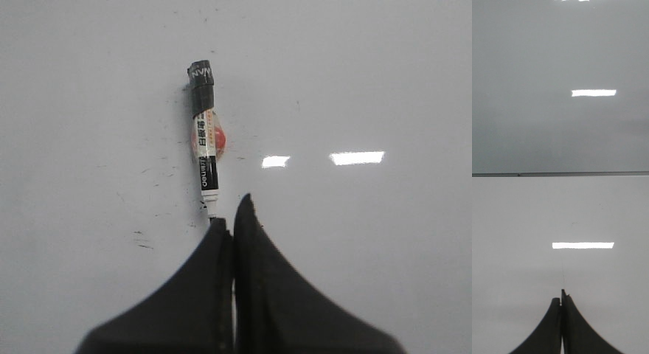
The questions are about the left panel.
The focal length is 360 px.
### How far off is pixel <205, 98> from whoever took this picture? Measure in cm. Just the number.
29.3

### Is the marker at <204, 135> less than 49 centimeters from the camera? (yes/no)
yes

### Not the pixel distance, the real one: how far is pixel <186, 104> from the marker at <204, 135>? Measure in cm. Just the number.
4.4

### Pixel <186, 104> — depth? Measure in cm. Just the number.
31.8

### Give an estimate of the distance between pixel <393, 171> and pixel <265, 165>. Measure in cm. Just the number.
11.3

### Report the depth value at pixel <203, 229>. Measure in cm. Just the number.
31.5

